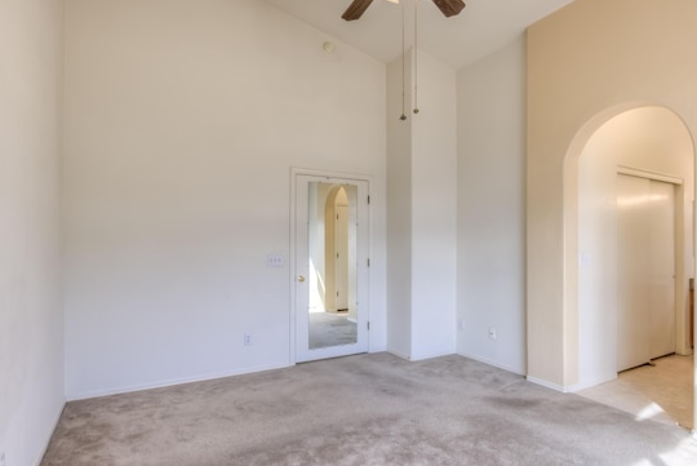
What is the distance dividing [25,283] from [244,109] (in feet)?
8.52

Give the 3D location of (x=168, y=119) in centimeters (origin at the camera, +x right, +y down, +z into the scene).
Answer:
(-170, -107, 391)

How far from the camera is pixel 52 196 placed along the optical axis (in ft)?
10.2

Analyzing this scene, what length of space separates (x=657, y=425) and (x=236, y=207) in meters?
3.99

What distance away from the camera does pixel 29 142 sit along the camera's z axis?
242cm

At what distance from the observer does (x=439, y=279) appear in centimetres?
472

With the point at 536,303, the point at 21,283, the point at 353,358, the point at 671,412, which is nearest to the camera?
the point at 21,283

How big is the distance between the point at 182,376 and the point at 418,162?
10.9 feet

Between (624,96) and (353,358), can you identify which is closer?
(624,96)

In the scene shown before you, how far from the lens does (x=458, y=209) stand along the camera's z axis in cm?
482

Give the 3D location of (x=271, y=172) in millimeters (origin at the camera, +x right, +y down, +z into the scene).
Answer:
(-810, -637, 4335)

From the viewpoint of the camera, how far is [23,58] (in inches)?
91.4

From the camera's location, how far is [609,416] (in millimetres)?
3017

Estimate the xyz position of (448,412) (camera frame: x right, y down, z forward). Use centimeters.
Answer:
(79, 142, 313)

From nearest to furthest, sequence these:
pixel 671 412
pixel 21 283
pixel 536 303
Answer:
pixel 21 283, pixel 671 412, pixel 536 303

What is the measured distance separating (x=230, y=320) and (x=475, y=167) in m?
3.14

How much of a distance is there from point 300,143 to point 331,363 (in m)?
2.45

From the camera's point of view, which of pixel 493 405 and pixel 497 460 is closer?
pixel 497 460

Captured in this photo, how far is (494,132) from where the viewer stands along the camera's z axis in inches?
171

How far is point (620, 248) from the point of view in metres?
4.10

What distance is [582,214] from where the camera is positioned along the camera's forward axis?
145 inches

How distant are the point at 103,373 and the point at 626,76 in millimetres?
4964

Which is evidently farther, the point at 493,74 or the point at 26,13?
the point at 493,74
